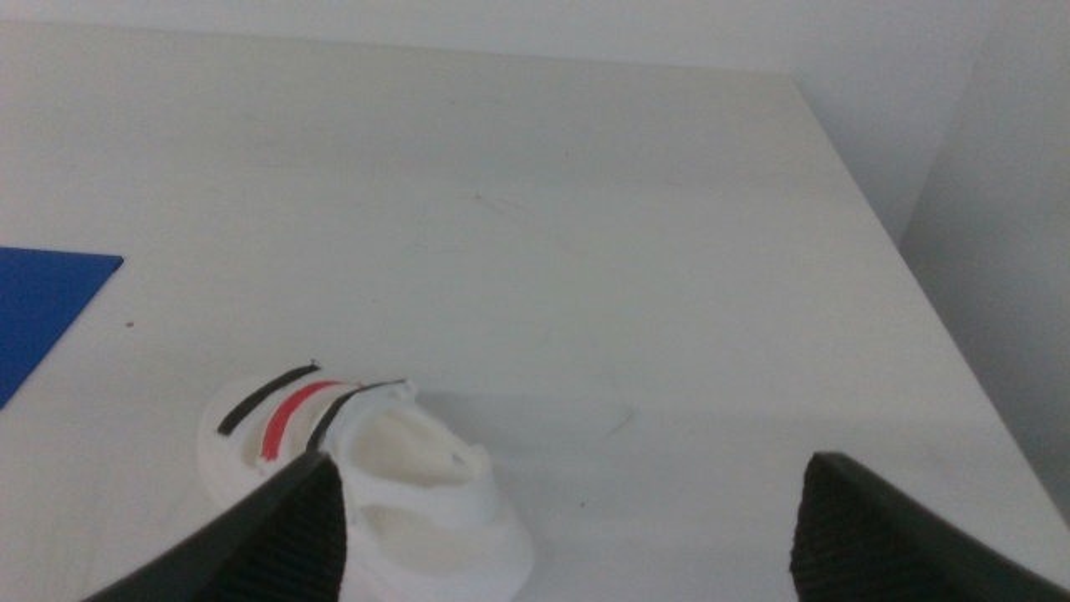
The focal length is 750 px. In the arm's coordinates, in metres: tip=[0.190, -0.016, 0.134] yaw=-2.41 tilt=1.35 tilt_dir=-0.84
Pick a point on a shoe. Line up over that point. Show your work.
Shoe: pixel (360, 469)
Going straight down, the gripper lands: below the image
Gap right in the image ≈ -0.059 m
Gap up in the image ≈ 0.087 m
Image right, in the arm's axes = (cos(yaw), sin(yaw)) = (cos(-2.41), sin(-2.41)) = (-0.744, -0.668)
Image up, in the arm's axes = (-sin(yaw), cos(yaw)) = (0.668, -0.744)
Move = gap right · image right + gap up · image up = -0.059 · (-0.744, -0.668) + 0.087 · (0.668, -0.744) = (0.102, -0.025) m
Goal = tip + move = (0.190, -0.016) + (0.102, -0.025) = (0.292, -0.041) m
Distance to move = √(0.102² + (-0.025)²) = 0.105 m
Lined up before moving (within 0.02 m)? 0.105 ≥ 0.02, so no
